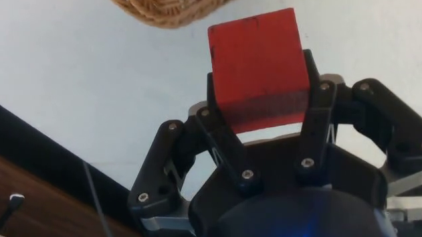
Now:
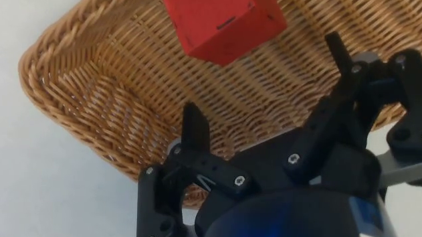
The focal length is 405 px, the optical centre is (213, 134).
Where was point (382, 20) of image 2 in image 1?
out of view
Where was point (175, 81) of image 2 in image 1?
out of view
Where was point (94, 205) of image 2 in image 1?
[52, 32]
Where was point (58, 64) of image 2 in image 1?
out of view
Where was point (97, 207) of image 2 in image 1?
[55, 34]
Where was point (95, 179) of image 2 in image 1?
out of view
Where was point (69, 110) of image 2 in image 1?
out of view
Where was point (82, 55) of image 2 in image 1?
out of view
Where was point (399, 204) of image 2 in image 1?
[369, 44]
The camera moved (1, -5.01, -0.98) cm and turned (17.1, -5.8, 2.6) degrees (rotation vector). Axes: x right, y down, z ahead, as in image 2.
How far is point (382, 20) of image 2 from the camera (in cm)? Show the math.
In image 1: out of view, so can't triangulate
Depth ≈ 29.8 cm
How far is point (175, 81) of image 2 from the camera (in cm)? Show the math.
In image 1: out of view, so can't triangulate
Depth ≈ 34.4 cm
